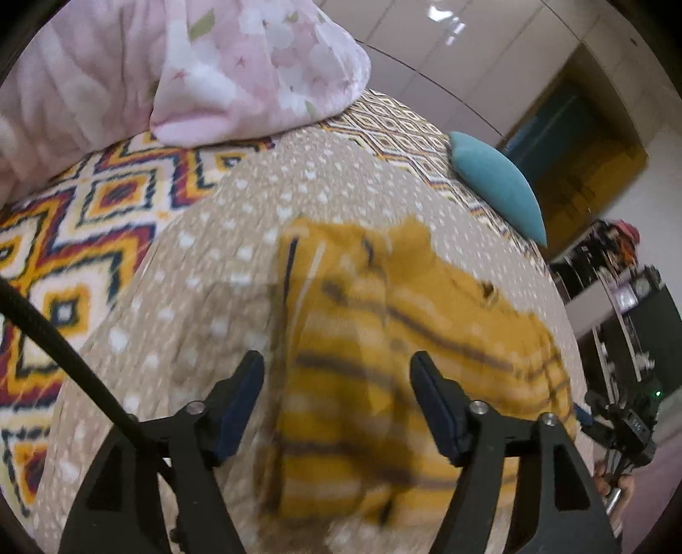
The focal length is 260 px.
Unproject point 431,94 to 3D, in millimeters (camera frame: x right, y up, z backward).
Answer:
(696, 1415, -1473)

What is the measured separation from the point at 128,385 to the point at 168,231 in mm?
125

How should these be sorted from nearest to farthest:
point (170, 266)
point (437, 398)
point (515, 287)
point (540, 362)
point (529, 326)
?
point (437, 398), point (170, 266), point (540, 362), point (529, 326), point (515, 287)

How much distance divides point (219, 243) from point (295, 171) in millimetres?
161

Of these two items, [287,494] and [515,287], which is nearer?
[287,494]

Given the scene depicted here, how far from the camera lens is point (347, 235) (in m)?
0.229

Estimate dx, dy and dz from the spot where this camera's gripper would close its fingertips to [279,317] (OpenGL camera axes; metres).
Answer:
(-0.042, 0.011, -0.056)

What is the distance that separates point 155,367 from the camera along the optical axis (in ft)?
0.412

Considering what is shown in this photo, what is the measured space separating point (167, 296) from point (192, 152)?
204mm

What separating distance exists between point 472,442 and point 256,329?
148mm

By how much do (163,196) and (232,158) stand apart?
0.110 metres

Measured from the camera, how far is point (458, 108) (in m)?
1.503

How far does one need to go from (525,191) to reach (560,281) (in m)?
1.904

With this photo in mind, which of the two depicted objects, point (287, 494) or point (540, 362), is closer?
point (287, 494)

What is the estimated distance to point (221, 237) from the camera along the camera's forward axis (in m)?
0.199

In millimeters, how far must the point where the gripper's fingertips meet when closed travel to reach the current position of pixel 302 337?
20

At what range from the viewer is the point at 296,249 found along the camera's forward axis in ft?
0.596

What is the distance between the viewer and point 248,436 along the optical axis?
0.131 m

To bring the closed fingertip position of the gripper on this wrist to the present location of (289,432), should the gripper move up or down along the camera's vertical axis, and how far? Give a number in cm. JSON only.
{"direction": "down", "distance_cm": 3.7}

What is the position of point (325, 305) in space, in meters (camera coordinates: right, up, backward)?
(-0.007, -0.011, -0.142)

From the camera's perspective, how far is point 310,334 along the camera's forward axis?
0.131 metres

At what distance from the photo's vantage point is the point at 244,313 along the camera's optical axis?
0.573 feet

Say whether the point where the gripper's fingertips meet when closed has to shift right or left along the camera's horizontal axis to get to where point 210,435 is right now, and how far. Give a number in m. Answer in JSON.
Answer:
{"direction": "left", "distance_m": 0.037}

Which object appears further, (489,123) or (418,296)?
(489,123)

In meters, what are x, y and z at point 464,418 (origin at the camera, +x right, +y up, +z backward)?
(0.041, -0.043, -0.070)

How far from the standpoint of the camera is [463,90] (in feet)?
4.539

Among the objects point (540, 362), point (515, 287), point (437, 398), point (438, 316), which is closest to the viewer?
point (437, 398)
